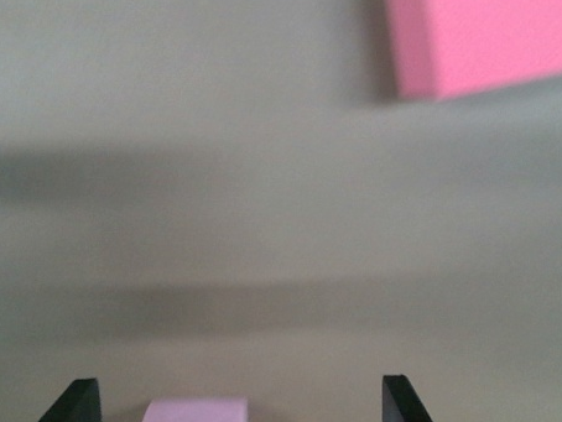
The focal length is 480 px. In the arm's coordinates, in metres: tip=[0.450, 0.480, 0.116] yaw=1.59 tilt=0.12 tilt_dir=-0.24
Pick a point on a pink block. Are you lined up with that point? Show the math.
Pink block: at (485, 9)
Going straight down, the gripper lands at: (260, 266)
Offset right in the picture ≈ 0.094 m
Offset up in the picture ≈ 0.128 m
Picture right, in the arm's axes = (cos(yaw), sin(yaw)) = (cos(1.59), sin(1.59)) = (-0.019, 1.000)
Picture up, in the arm's axes = (-sin(yaw), cos(yaw)) = (-1.000, -0.019)
Move = offset right * picture right + offset up * picture up = 0.094 * (-0.019, 1.000) + 0.128 * (-1.000, -0.019) = (-0.130, 0.092) m
Goal = tip + move = (0.450, 0.480) + (-0.130, 0.092) = (0.320, 0.572) m
Distance to move = sqrt((-0.130)^2 + 0.092^2) = 0.159 m
Lined up (within 0.02 m)? 0.159 >= 0.02, so no
